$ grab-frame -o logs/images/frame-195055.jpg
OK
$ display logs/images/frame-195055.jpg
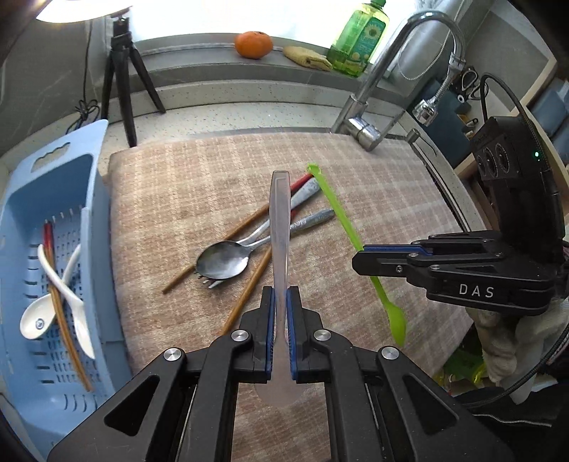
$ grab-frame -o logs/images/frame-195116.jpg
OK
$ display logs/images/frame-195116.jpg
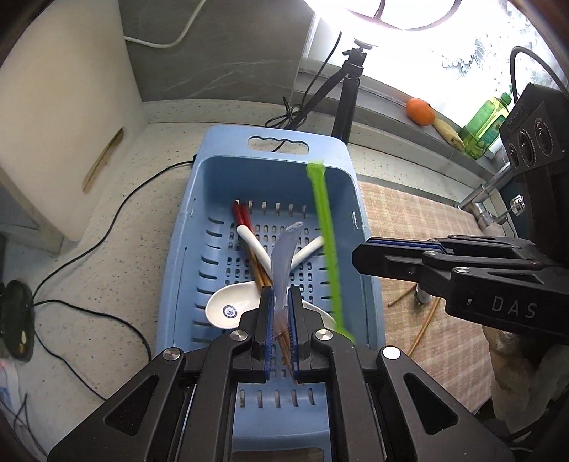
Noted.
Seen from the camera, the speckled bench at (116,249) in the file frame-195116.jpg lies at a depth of 22.3 cm.
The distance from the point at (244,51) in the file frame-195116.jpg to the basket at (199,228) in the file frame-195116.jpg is 28.7 cm.
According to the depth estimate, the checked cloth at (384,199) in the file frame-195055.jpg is 28.7 cm from the camera.
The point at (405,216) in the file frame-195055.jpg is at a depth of 28.6 cm.
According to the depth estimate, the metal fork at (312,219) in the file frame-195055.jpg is 23.4 cm from the camera.
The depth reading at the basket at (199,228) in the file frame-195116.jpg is 21.6 cm.
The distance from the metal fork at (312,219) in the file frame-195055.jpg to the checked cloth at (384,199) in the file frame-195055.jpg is 13.1 cm.
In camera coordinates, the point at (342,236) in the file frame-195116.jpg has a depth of 23.8 cm.
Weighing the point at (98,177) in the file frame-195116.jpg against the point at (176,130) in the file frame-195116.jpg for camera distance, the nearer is the point at (98,177) in the file frame-195116.jpg.
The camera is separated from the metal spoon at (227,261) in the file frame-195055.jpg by 18.7 cm.
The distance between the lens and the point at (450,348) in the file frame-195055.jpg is 22.2 cm.
